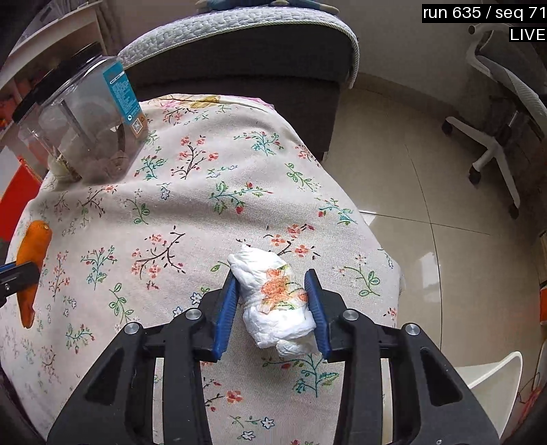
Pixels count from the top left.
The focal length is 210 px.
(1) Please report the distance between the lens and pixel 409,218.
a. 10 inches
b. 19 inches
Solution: b.
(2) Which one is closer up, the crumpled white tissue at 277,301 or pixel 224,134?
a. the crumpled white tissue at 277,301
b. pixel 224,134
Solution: a.
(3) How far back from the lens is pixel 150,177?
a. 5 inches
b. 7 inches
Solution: b.
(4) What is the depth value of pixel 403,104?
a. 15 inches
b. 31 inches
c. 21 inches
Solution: b.
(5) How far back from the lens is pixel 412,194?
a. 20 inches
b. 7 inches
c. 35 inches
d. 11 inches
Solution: a.
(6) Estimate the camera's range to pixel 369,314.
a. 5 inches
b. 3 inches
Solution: a.
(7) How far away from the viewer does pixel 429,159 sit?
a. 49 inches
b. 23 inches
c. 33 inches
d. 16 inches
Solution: b.
